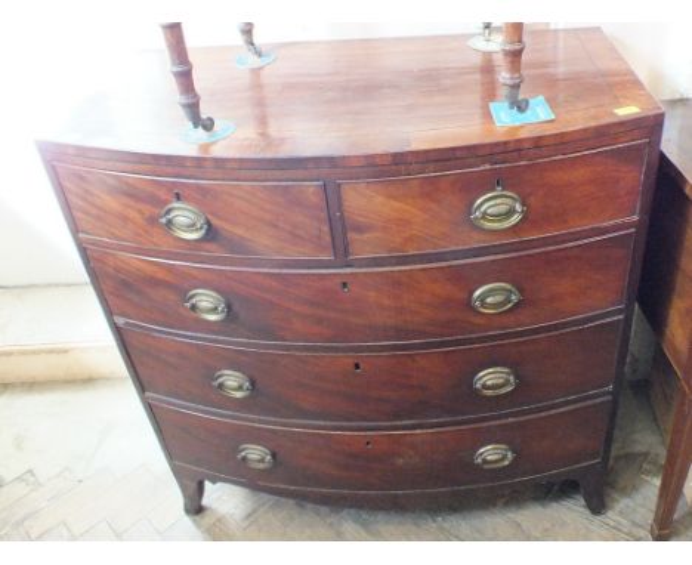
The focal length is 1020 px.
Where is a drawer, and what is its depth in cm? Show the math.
Position in the image: (367, 296)
Edges: (110, 305), (624, 287)
Size in the image = √((624 - 110)² + (305 - 287)²) = 514 px
Actual size ≈ 94.9 cm
Depth = focal length · actual size / size in the image = 1020 · 94.9 / 514 = 188.3 cm
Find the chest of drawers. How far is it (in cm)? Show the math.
Position in the image: (371, 265)
Edges: (83, 256), (638, 269)
Size in the image = √((638 - 83)² + (269 - 256)²) = 555 px
Actual size ≈ 102.1 cm
Depth = focal length · actual size / size in the image = 1020 · 102.1 / 555 = 187.6 cm
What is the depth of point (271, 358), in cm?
197.8
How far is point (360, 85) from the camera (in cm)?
188.9
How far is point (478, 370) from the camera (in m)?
1.970
